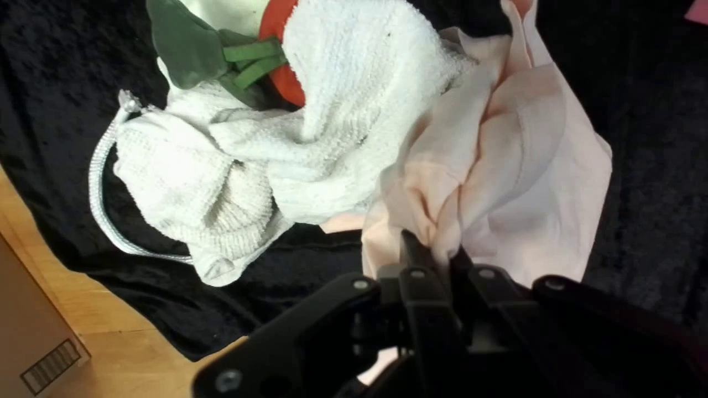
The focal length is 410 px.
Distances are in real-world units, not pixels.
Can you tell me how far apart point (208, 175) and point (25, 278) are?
452 mm

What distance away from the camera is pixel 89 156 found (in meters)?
0.477

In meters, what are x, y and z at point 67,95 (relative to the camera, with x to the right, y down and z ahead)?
(-0.318, -0.117, 0.449)

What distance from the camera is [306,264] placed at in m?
0.450

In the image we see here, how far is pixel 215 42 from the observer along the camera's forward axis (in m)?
0.280

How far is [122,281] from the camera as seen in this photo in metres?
0.532

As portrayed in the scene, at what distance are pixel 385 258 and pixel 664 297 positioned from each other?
0.333 meters

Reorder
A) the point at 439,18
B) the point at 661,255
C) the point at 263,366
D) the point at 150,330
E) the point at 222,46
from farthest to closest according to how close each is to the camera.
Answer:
1. the point at 150,330
2. the point at 661,255
3. the point at 439,18
4. the point at 222,46
5. the point at 263,366

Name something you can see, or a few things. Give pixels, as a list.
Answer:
- white cord (105, 223)

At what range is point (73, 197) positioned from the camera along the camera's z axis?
51.0 centimetres

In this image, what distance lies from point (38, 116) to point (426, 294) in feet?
1.791

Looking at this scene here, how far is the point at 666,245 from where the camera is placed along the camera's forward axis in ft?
1.121

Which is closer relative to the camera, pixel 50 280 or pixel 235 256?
pixel 235 256

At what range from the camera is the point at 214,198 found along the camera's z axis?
358 mm

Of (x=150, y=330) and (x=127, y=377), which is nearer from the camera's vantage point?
(x=150, y=330)

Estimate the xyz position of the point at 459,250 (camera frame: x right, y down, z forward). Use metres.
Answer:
(0.037, 0.018, 0.148)

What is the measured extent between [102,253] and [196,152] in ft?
0.962

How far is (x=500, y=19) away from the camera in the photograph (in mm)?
306
